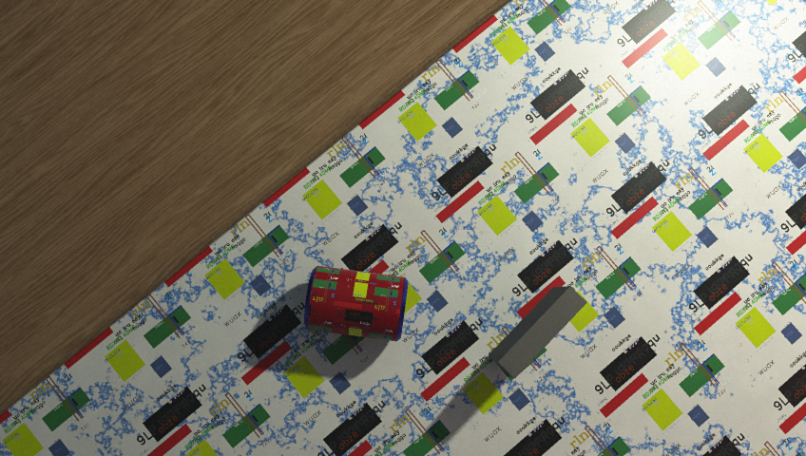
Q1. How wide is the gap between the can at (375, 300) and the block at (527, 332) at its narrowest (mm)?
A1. 107

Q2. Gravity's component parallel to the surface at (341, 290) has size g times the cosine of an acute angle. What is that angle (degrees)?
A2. 70

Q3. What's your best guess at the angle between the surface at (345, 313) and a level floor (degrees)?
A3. 20

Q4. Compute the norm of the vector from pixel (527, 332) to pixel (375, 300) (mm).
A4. 169

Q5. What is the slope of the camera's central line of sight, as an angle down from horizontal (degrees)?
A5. 84

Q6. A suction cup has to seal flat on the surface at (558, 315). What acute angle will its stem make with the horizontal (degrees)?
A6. 90

